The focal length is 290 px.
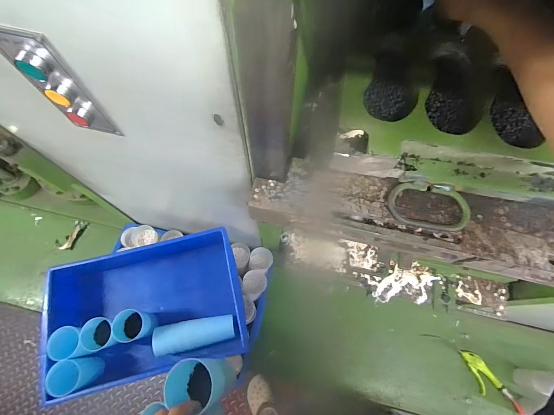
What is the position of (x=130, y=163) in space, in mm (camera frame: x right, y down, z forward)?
(-316, -95, 614)

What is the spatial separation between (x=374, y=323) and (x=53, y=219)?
123.7 cm

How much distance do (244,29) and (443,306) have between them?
73.3 centimetres

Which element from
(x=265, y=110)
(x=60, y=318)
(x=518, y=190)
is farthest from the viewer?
(x=60, y=318)

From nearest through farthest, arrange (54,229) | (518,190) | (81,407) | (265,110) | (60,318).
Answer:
(265,110) < (518,190) < (60,318) < (54,229) < (81,407)

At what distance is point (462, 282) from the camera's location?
2.286ft

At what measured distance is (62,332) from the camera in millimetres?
609

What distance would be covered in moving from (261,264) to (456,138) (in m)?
0.571

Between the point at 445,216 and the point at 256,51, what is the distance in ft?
1.044

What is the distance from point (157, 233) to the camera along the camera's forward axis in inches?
31.08

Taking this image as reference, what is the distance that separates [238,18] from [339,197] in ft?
0.826

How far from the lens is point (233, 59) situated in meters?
0.229

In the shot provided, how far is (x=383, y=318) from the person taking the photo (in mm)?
951

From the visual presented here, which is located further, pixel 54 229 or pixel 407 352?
pixel 54 229

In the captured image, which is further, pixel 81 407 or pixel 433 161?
pixel 81 407

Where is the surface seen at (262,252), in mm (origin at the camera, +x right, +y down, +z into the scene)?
(-41, 126, 791)

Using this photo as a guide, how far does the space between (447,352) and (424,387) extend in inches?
5.22

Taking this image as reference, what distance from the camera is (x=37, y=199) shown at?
1072 mm

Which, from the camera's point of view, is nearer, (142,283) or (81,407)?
(142,283)

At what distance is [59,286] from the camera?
24.99 inches

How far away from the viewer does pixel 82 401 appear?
4.162ft

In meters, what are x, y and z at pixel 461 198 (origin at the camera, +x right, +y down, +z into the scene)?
(0.244, -0.012, 0.377)

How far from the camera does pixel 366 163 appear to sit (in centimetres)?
36.8
